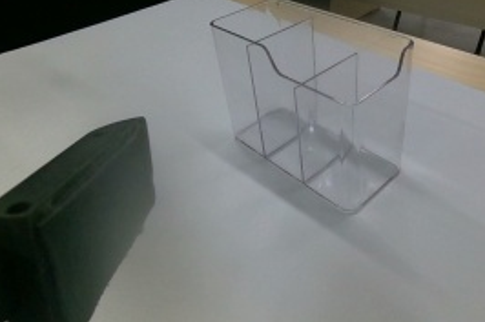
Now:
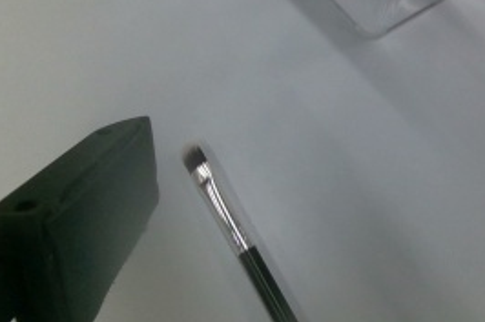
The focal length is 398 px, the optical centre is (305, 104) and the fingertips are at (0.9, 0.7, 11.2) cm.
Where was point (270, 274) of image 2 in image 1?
out of view
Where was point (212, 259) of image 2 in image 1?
out of view
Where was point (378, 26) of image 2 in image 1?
[354, 203]
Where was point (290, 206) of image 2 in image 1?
out of view
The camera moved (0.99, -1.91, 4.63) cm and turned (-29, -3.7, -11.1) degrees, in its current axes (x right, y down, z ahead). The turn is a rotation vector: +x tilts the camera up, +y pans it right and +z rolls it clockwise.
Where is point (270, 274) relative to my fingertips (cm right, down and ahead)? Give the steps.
Same point in image 1: out of view, so can't triangulate
Depth ≈ 15.1 cm
Right of the camera = (x - centre x) × depth / focal length = (270 - 305) × 15.1 / 398 = -1.3 cm
Down from the camera = (y - centre y) × depth / focal length = (274 - 104) × 15.1 / 398 = 6.4 cm
From the fingertips = (right, down, depth) - fingertips = (-1.3, 6.4, 15.1) - (0.9, 0.7, 11.2) = (-2.2, 5.7, 3.9) cm
Would the fingertips close on that exact spot? no
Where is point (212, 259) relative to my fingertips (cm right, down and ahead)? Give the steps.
Same point in image 1: out of view, so can't triangulate
Depth ≈ 15.3 cm
Right of the camera = (x - centre x) × depth / focal length = (212 - 305) × 15.3 / 398 = -3.6 cm
Down from the camera = (y - centre y) × depth / focal length = (259 - 104) × 15.3 / 398 = 6.0 cm
From the fingertips = (right, down, depth) - fingertips = (-3.6, 6.0, 15.3) - (0.9, 0.7, 11.2) = (-4.5, 5.3, 4.1) cm
Would the fingertips close on that exact spot? no
